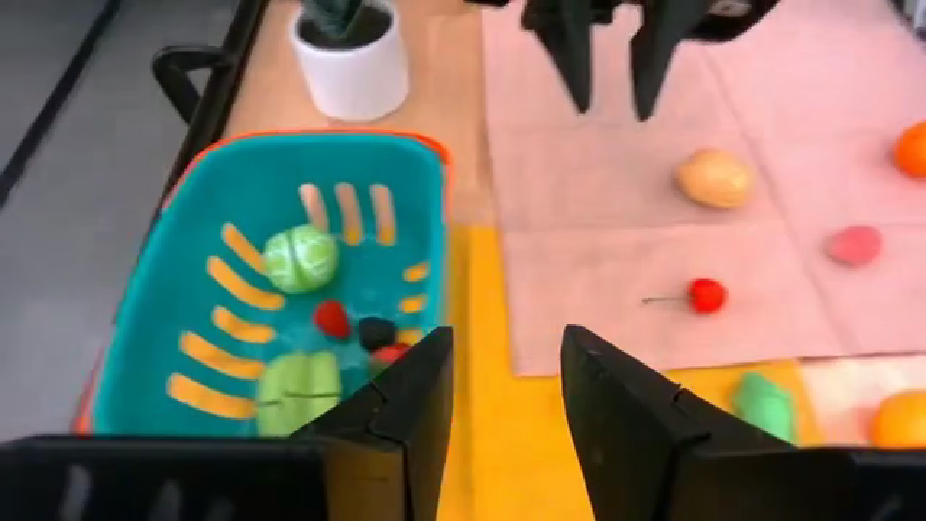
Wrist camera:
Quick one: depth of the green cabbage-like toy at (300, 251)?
Estimated at 32.2 cm.
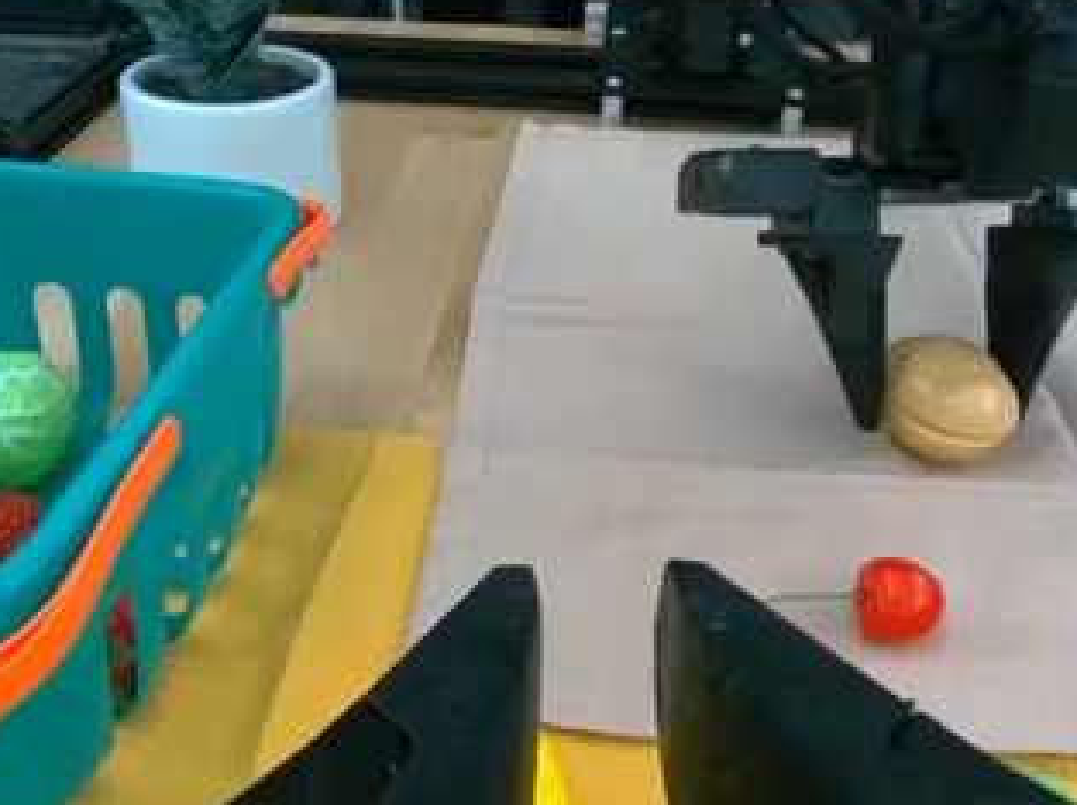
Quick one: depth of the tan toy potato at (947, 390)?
Estimated at 37.9 cm.
